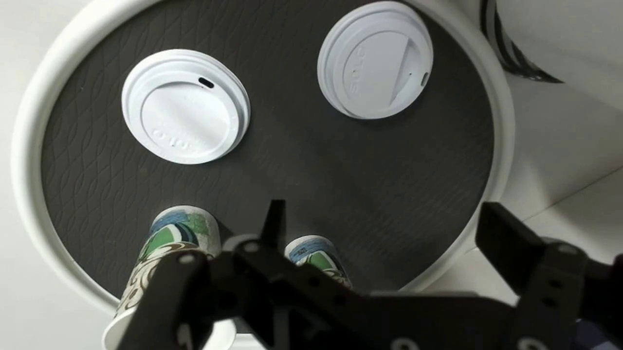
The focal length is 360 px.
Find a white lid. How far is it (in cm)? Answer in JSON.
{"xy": [375, 59], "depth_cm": 26.6}
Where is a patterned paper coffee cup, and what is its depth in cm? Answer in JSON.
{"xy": [185, 226], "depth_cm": 30.4}
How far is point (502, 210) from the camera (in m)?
0.144
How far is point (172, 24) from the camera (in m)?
0.240
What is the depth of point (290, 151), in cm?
31.8
